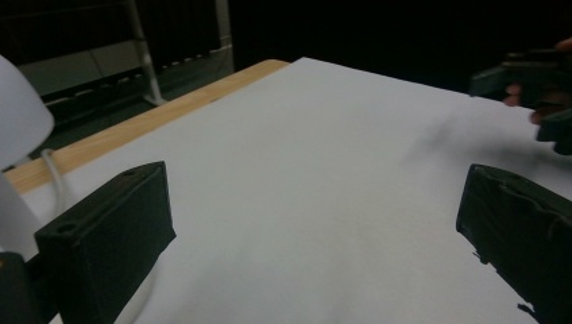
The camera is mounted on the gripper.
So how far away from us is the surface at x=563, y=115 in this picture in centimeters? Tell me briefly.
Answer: Looks like 24.8 cm.
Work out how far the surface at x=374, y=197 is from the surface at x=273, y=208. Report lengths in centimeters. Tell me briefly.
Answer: approx 11.0 cm
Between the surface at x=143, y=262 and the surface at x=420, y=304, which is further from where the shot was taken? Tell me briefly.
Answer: The farther one is the surface at x=420, y=304.
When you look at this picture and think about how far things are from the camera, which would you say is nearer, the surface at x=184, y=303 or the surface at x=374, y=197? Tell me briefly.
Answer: Going with the surface at x=184, y=303.
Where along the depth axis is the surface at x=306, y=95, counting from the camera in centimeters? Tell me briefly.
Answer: About 52.1 cm.
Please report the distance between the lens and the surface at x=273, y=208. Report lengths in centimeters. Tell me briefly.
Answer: Depth: 30.0 cm.
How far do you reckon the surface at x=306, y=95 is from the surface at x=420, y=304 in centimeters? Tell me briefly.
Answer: Approximately 38.1 cm.
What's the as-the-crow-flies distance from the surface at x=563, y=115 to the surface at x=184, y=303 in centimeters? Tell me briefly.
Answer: Approximately 34.7 cm.
